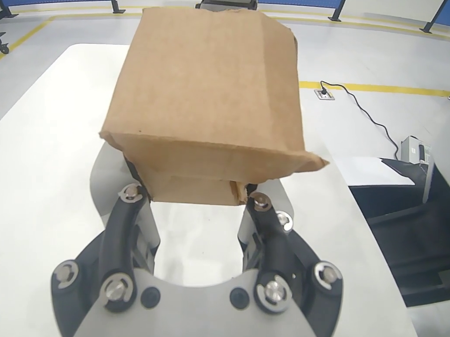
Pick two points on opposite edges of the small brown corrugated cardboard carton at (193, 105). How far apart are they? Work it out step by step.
Real size: about 7.2 cm
Endpoints: (110, 103), (300, 109)
Size in pixels = sqrt((300 - 110)^2 + (109 - 103)^2) = 190 px
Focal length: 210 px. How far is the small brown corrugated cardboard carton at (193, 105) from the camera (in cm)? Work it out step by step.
Distance = focal length * real size / size in pixels = 210 * 7.2 / 190 = 8.0 cm
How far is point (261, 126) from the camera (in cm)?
7.2
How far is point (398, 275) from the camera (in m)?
0.50
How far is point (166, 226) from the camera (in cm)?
25.8
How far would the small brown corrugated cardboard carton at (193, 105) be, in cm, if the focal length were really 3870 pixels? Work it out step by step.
Distance = focal length * real size / size in pixels = 3870 * 7.2 / 190 = 146.7 cm
